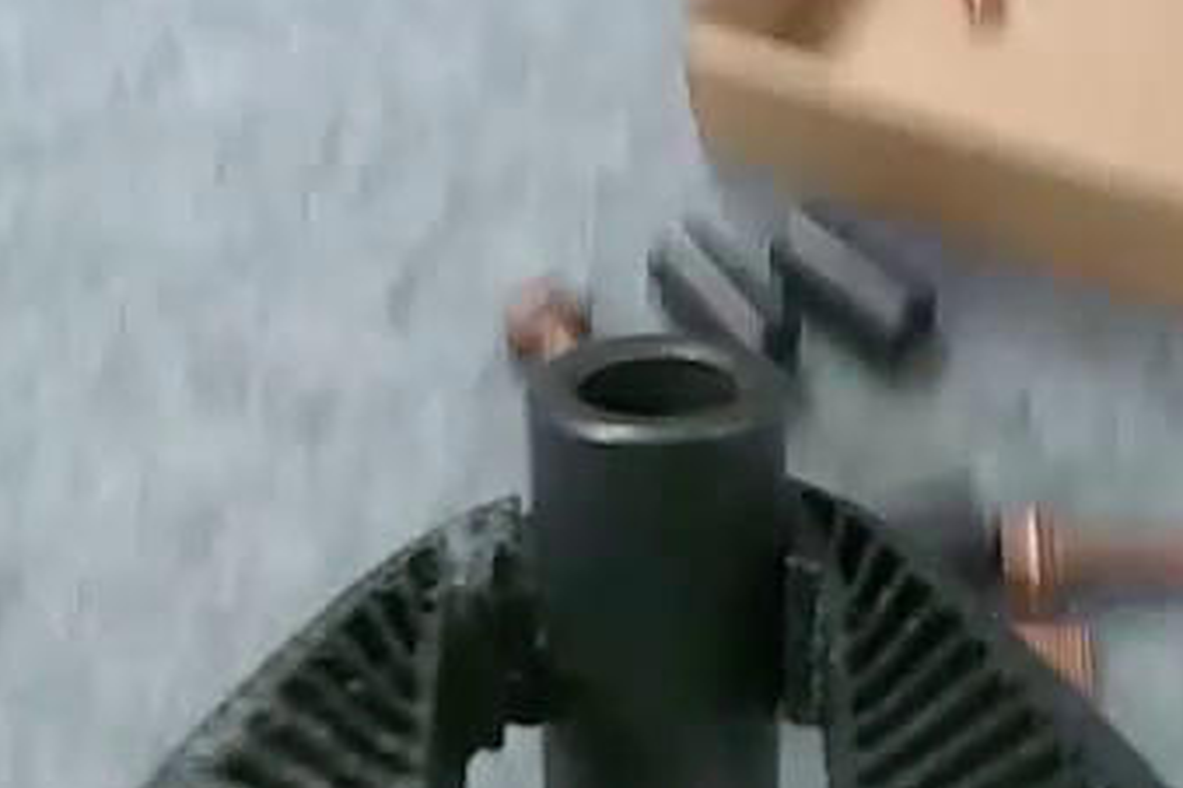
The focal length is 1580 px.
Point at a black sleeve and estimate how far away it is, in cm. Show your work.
Location: (659, 653)
Edges: (530, 597), (785, 597)
Apparent span = 785 - 530 = 255 px
Physical span ≈ 2.0 cm
Depth = focal length * physical span / apparent span = 1580 * 2.0 / 255 = 12.4 cm
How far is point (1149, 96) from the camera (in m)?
0.363
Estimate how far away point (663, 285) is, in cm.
34.1
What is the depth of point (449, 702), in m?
0.106
